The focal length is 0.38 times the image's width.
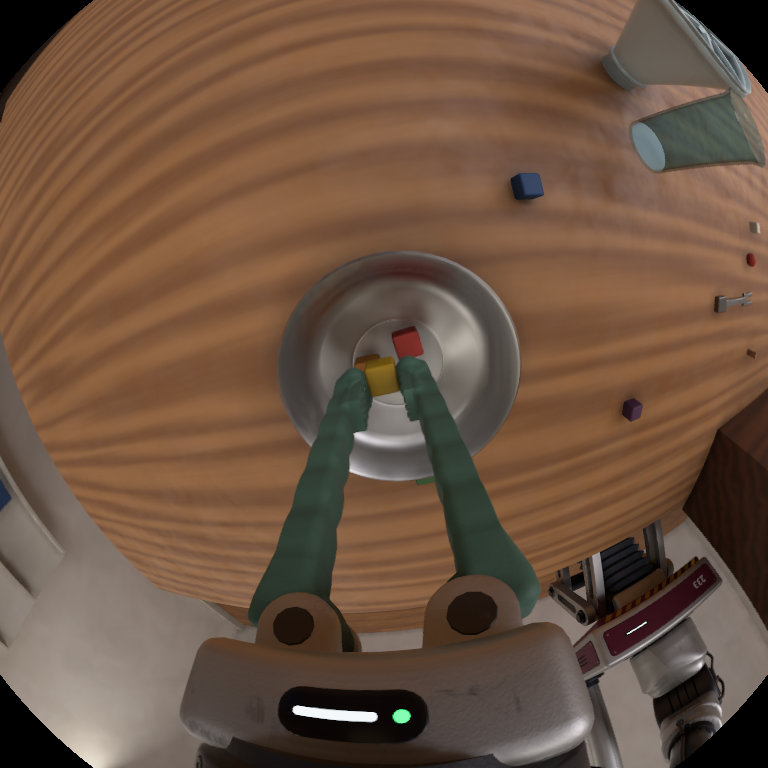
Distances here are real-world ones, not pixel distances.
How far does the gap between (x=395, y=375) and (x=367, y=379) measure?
0.053ft

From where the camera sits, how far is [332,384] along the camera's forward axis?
214 mm

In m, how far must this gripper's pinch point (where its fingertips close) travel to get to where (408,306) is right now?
0.059

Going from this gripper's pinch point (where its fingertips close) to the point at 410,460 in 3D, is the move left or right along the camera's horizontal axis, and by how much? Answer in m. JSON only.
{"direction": "right", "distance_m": 0.021}

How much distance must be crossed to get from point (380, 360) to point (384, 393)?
0.020m

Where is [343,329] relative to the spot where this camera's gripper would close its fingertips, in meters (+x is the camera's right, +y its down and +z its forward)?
(-0.028, -0.037, 0.025)

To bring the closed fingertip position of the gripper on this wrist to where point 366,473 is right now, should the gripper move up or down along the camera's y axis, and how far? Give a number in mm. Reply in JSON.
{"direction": "down", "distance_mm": 67}

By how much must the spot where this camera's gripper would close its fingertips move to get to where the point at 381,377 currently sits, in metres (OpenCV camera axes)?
(-0.001, -0.003, -0.009)

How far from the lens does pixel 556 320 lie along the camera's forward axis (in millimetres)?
208

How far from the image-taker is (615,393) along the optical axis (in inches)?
9.28

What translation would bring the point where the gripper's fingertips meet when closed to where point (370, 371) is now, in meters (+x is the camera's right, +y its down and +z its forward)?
(-0.008, -0.006, -0.010)

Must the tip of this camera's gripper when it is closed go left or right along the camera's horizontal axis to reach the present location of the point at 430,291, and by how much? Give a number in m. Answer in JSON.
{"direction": "right", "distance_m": 0.031}

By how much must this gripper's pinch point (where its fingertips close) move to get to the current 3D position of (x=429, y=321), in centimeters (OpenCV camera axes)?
(3.2, -4.4, 2.7)

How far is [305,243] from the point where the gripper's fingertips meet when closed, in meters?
0.115

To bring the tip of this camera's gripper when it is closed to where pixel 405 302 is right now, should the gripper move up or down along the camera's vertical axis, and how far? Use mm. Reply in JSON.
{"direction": "up", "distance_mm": 55}

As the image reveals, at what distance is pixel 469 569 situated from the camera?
0.165 feet

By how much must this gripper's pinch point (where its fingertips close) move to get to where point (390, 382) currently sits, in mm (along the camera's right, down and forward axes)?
(4, 0, -8)

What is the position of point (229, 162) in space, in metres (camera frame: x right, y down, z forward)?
(-0.119, -0.170, 0.155)

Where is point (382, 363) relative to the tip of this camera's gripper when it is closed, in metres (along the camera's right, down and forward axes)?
(-0.001, -0.011, -0.007)

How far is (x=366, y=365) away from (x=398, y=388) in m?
0.023
